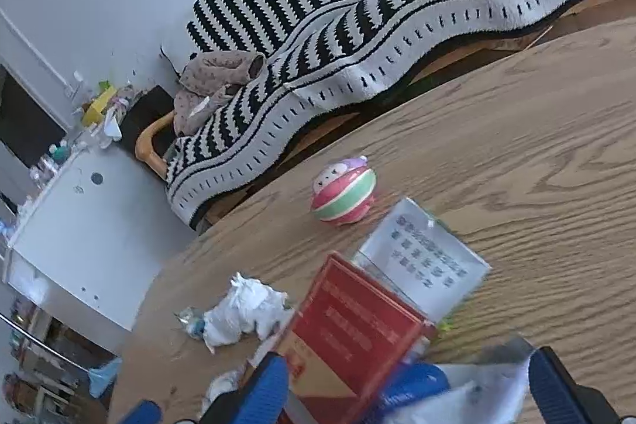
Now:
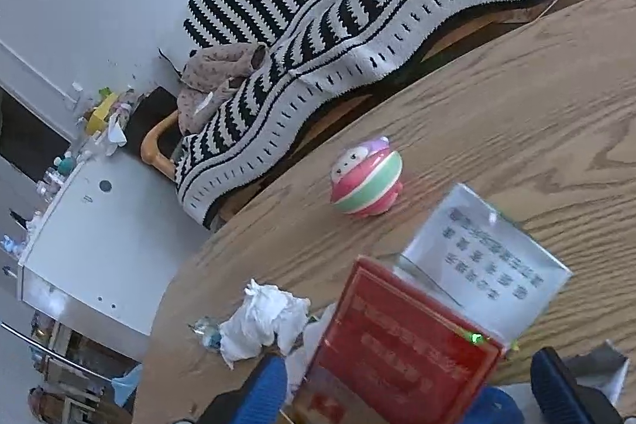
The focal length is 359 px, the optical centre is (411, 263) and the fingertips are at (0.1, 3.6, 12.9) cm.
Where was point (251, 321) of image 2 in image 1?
[234, 310]
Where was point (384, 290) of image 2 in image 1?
[347, 276]
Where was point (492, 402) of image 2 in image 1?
[426, 374]
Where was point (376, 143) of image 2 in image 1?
[354, 161]
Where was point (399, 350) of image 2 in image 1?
[352, 319]
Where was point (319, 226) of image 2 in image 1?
[301, 230]
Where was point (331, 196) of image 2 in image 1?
[311, 205]
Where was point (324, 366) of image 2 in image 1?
[295, 332]
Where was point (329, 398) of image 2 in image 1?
[295, 357]
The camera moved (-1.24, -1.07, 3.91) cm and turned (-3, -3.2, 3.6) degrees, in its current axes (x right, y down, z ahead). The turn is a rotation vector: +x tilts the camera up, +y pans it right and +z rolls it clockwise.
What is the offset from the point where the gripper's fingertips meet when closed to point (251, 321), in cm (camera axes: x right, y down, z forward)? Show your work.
Same point in image 1: (234, 310)
Lens distortion: large, but it mostly cancels out here
Corrected for the turn = (234, 310) rotated by (3, 3.2, -3.6) degrees = (262, 300)
Disparity in y = 300 - 321 = -21 px
Pixels from centre = 300 - 263 = 37 px
Depth = (focal length * move down - pixels from centre * move ahead) / disparity = (359 * (-1.07) - 37 * 3.91) / (-21) = (-384.13 - 144.67) / (-21) = -528.8 / (-21) = 25.2 cm
Right of the camera ~ -12.2 cm
Down from the camera ~ 4.5 cm
Offset = (right, down, depth) - fingertips = (-12.2, 4.5, 25.2) - (0.1, 3.6, 12.9) = (-12.3, 0.9, 12.3) cm
Would closing now pinch that exact spot? no
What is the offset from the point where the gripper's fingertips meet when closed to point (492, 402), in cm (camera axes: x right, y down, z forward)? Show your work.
Same point in image 1: (426, 374)
Lens distortion: too large to triangulate
Estimated depth ~ 10.9 cm
Right of the camera ~ 2.7 cm
Down from the camera ~ 4.6 cm
Offset = (right, down, depth) - fingertips = (2.7, 4.6, 10.9) - (0.1, 3.6, 12.9) = (2.6, 1.0, -2.0) cm
Would closing now pinch that exact spot? maybe
